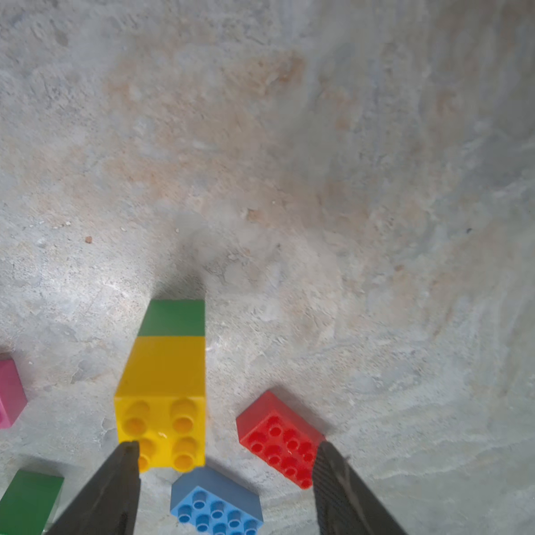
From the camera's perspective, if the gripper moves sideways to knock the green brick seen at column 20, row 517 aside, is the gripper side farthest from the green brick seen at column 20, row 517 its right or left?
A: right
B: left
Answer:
A: right
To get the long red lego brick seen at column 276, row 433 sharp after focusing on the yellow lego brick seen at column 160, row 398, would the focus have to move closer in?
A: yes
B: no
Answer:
B: no
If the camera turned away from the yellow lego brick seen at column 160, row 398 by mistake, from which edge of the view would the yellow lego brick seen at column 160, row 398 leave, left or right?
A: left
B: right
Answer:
A: left
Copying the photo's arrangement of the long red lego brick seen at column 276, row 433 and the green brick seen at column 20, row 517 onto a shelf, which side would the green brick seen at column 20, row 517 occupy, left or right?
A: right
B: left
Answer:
B: left
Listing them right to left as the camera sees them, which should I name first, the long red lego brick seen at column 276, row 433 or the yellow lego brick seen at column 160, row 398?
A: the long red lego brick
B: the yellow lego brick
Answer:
A: the long red lego brick
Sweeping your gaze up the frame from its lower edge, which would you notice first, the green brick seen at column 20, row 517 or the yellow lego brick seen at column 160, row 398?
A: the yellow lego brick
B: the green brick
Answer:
B: the green brick
